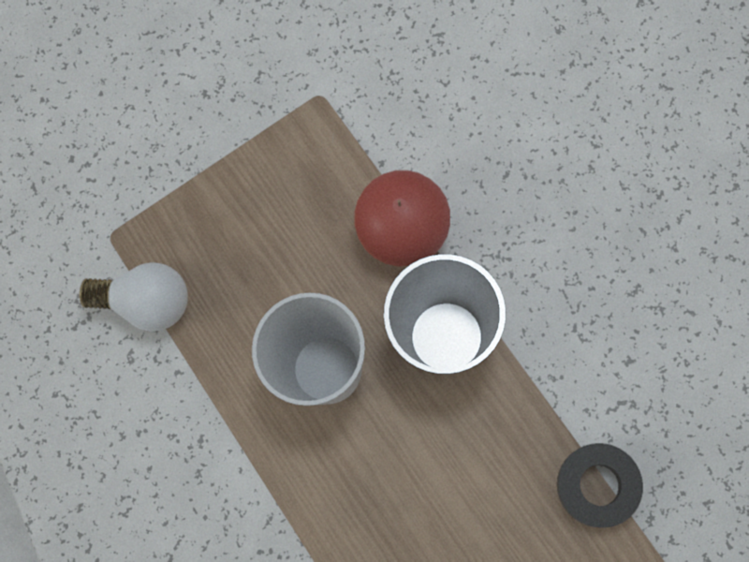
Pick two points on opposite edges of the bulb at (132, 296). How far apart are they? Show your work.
Physical size ≈ 4.8 cm
Edge pixels: (127, 272), (141, 329)
Size in the image = sqrt((141 - 127)^2 + (329 - 272)^2) = 59 px
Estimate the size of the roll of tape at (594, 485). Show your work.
Physical size ≈ 6.6 cm
Edge pixels: (557, 485), (642, 485)
Size in the image = 642 - 557 = 85 px
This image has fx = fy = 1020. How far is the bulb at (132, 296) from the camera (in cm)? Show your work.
Distance = focal length * physical size / size in the image = 1020 * 4.8 / 59 = 83.0 cm
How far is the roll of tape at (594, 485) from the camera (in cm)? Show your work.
Distance = focal length * physical size / size in the image = 1020 * 6.6 / 85 = 79.2 cm
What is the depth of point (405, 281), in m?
0.774
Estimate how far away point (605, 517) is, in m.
0.793
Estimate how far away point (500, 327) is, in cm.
74.8
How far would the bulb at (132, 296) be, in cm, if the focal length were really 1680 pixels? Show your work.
Distance = focal length * physical size / size in the image = 1680 * 4.8 / 59 = 136.7 cm
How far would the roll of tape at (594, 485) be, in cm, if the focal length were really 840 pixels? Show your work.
Distance = focal length * physical size / size in the image = 840 * 6.6 / 85 = 65.2 cm
